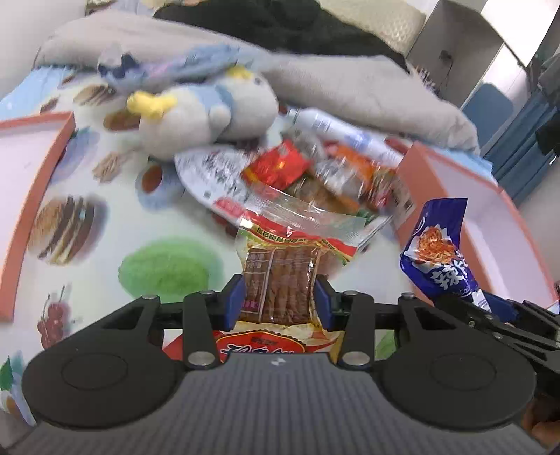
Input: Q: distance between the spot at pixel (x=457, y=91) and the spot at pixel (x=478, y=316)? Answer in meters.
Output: 2.215 meters
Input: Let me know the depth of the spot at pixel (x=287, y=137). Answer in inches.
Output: 15.7 inches
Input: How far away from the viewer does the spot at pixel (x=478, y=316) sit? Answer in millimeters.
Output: 127 millimeters
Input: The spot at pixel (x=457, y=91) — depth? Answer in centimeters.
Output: 155.6 centimeters
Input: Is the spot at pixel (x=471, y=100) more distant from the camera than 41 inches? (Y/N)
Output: Y
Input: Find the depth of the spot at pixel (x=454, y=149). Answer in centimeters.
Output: 77.6 centimeters
